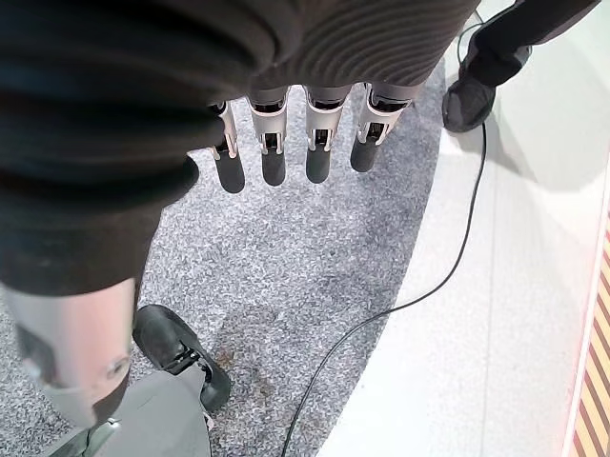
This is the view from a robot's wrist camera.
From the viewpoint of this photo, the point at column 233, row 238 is 565 mm away.
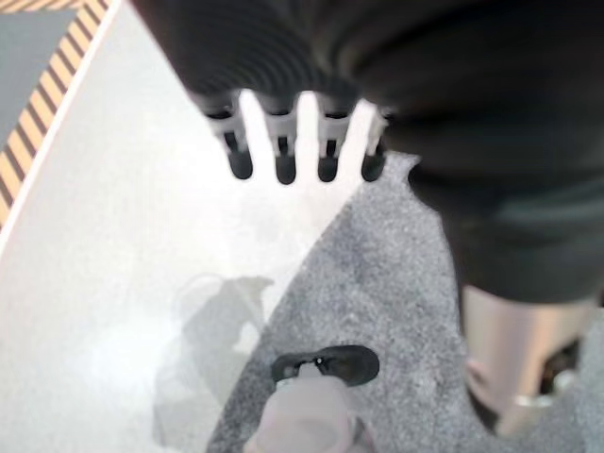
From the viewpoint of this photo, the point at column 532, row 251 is 60 mm away.
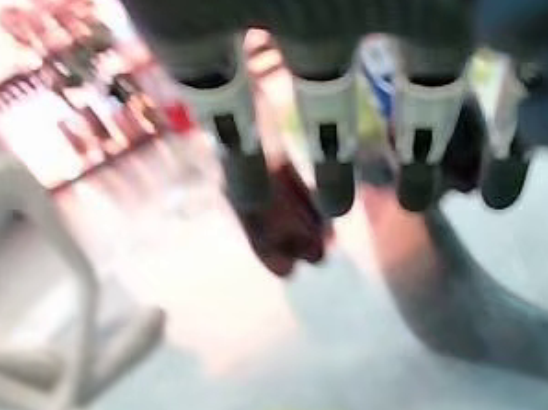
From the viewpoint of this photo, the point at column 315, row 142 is 148 mm away.
